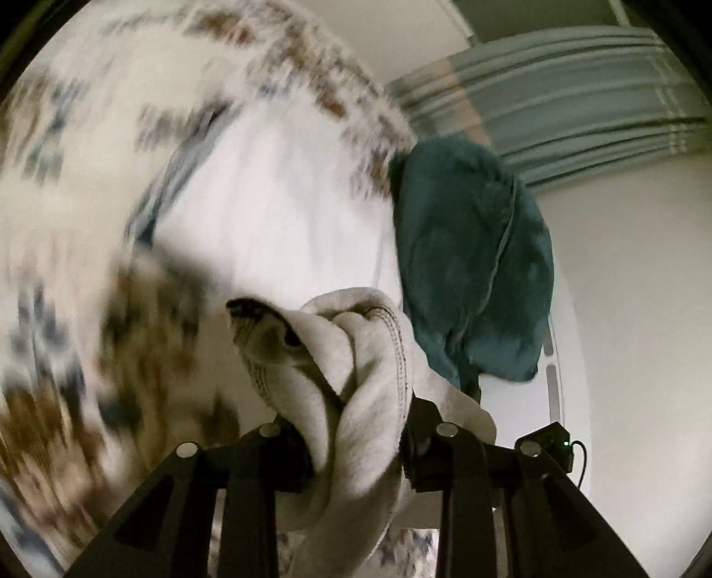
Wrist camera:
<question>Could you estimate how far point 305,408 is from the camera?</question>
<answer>Seen from the camera, point 305,408 lies at a depth of 0.080 metres.</answer>
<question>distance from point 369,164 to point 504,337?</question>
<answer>As the crow flies, point 369,164 to point 504,337 is 0.593 metres.</answer>
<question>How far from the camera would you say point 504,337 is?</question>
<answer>Looking through the camera, point 504,337 is about 0.718 metres away.</answer>
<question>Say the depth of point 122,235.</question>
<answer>The range from the camera to point 122,235 is 0.188 metres.</answer>
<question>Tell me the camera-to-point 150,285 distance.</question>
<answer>Measured from the camera, point 150,285 is 0.208 metres away.</answer>
